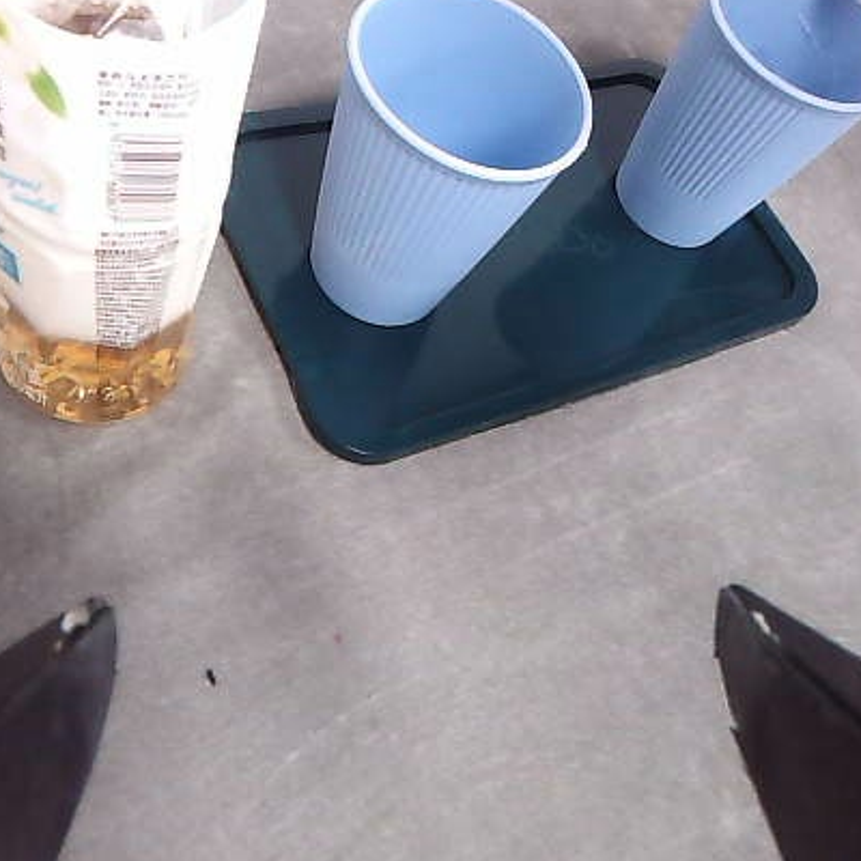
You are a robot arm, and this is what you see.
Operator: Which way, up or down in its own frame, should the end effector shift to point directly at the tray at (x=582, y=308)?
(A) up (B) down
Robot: (B)
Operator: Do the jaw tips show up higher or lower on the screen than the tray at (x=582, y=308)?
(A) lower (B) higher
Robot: (A)
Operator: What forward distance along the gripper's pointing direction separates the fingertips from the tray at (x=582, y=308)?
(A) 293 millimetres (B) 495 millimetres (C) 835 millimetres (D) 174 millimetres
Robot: (A)
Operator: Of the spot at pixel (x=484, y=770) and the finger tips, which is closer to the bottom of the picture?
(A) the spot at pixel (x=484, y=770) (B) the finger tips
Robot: (A)
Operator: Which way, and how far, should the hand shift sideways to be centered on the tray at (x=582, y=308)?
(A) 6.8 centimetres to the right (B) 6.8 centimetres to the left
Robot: (A)
